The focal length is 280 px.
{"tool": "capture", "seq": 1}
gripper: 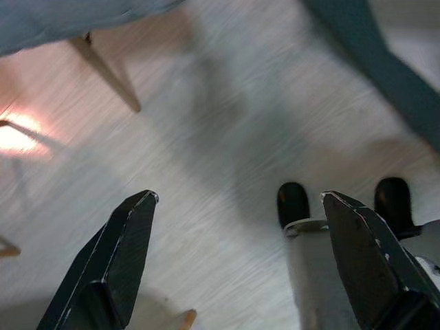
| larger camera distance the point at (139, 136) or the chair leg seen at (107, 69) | The point at (139, 136) |
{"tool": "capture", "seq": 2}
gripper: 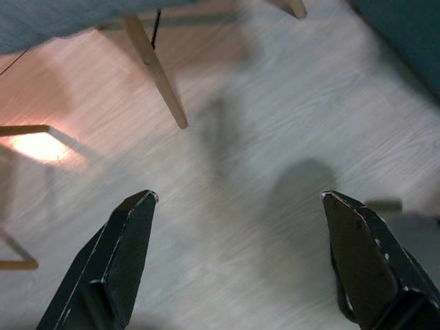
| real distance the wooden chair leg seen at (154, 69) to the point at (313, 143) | 347mm |
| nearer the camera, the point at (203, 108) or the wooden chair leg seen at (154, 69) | The wooden chair leg seen at (154, 69) |
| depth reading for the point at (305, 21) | 589mm |
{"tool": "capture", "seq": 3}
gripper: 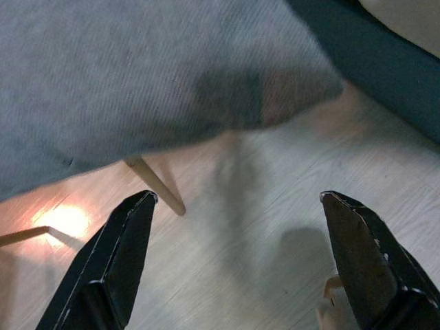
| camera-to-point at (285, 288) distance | 529mm |
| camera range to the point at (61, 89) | 111mm |
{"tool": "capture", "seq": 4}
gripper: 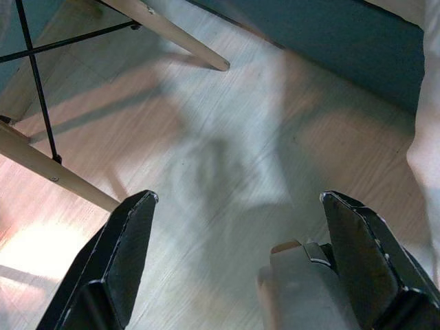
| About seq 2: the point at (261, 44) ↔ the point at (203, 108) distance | 187mm |
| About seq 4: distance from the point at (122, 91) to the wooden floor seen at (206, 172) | 256mm |
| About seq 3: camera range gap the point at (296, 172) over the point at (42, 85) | 450mm |
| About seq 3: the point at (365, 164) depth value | 535mm |
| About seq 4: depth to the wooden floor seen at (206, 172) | 534mm |
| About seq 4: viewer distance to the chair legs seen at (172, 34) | 391mm |
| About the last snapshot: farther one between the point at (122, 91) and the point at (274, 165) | The point at (122, 91) |
